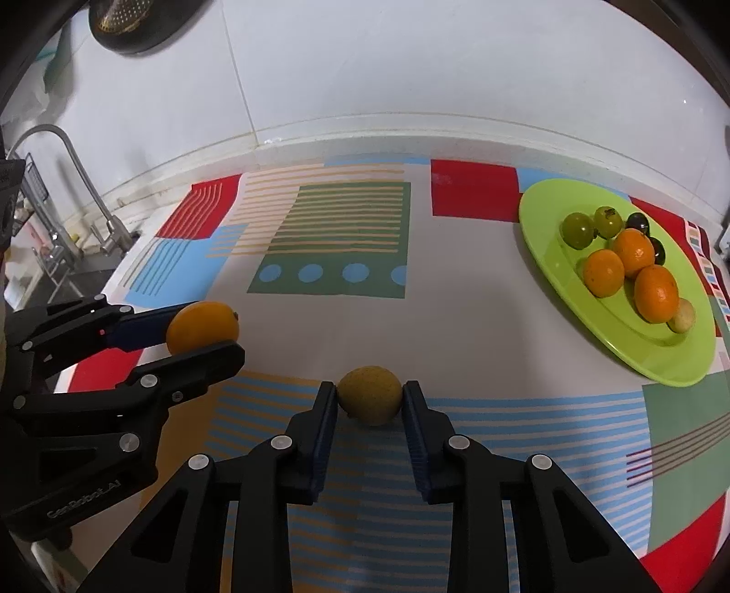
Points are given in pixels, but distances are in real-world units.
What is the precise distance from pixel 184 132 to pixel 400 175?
0.893 feet

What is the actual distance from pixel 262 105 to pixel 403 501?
0.340 meters

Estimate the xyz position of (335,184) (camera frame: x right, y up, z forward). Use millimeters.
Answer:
(-32, 121, 242)

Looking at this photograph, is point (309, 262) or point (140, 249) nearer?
point (309, 262)

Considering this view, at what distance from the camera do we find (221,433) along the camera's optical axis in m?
0.123

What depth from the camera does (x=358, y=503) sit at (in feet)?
0.329

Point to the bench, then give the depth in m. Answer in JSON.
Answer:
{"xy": [456, 329], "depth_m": 0.146}

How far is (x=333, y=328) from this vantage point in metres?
0.154

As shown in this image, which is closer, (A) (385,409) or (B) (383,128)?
(A) (385,409)

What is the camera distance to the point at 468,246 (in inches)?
7.16

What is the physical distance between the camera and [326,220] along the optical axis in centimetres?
21.5

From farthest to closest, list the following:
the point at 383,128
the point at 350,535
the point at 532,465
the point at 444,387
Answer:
the point at 383,128 → the point at 444,387 → the point at 350,535 → the point at 532,465

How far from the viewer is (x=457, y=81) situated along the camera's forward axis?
0.178 m

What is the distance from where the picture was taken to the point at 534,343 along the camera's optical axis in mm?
135

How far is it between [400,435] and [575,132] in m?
0.313

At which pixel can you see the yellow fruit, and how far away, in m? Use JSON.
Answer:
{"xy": [370, 395], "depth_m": 0.108}

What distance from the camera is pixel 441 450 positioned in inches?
2.99

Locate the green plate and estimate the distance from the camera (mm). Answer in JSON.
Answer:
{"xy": [548, 215], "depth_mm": 176}

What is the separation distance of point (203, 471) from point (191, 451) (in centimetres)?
8.1

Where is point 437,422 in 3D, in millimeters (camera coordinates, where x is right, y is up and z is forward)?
(23, -37, 89)
